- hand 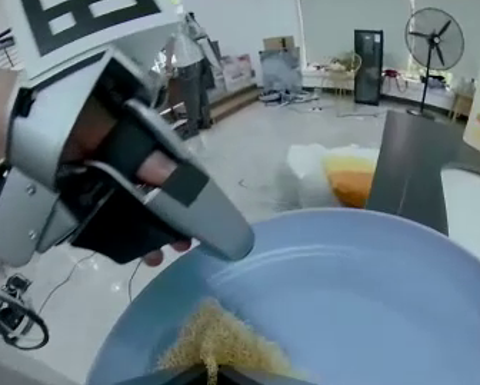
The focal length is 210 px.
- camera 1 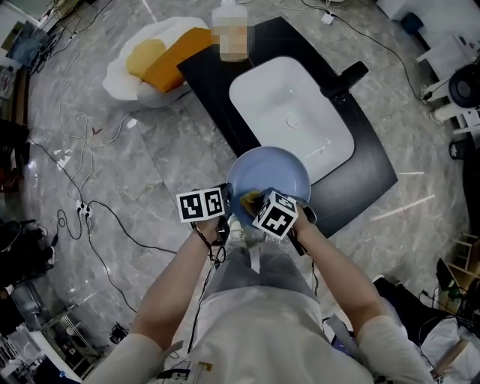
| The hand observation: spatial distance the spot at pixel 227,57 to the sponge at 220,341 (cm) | 419.0 |
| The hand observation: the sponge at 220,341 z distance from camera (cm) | 9.7 |
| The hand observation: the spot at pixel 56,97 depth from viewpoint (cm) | 6.6 |
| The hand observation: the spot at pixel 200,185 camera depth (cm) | 9.9 |
